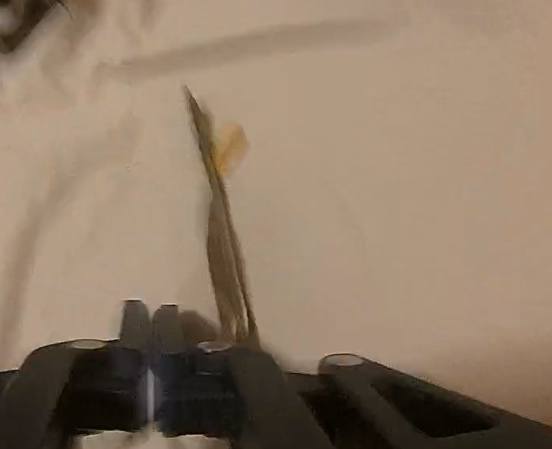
Q: depth of the hoodie near x=356, y=162
Use a full sentence.
A: The distance between the lens and the hoodie near x=356, y=162 is 7.4 in.
Q: depth of pixel x=388, y=57
Use a full sentence.
A: The distance between the lens and pixel x=388, y=57 is 8.1 in.
Q: depth of pixel x=436, y=16
Use a full sentence.
A: The distance between the lens and pixel x=436, y=16 is 8.2 in.
Q: depth of pixel x=502, y=220
Use a full sentence.
A: The distance between the lens and pixel x=502, y=220 is 6.8 in.
